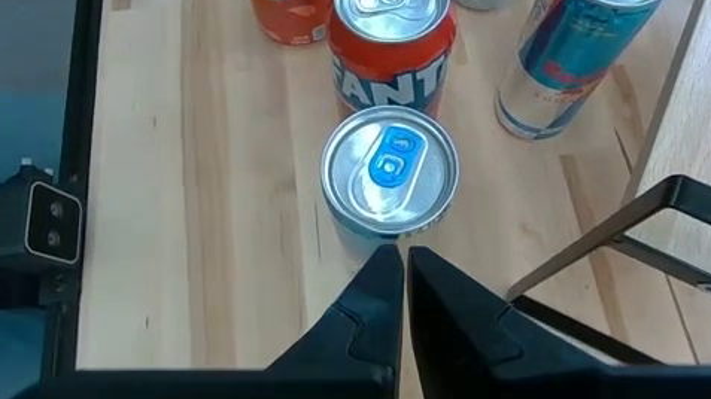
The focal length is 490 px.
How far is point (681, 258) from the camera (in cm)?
15.1
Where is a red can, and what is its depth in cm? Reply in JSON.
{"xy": [391, 18], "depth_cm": 22.1}
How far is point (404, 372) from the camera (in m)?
0.28
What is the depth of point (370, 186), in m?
0.18
